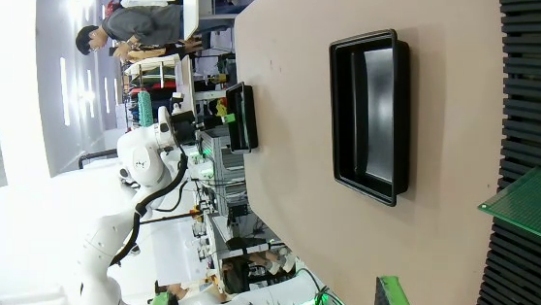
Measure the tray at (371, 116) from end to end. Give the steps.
Actual size ≈ 19.1 cm
Endpoints: (369, 34), (373, 198)
Size in the image = √((373 − 369)² + (198 − 34)²) = 164 px
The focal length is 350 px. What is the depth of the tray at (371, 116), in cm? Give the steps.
Depth = focal length × actual size ÷ size in the image = 350 × 19.1 ÷ 164 = 40.8 cm
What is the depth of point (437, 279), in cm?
36.2
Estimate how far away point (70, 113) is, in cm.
434.2
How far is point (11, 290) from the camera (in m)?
3.405
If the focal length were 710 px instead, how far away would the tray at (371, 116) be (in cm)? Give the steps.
Depth = focal length × actual size ÷ size in the image = 710 × 19.1 ÷ 164 = 82.7 cm
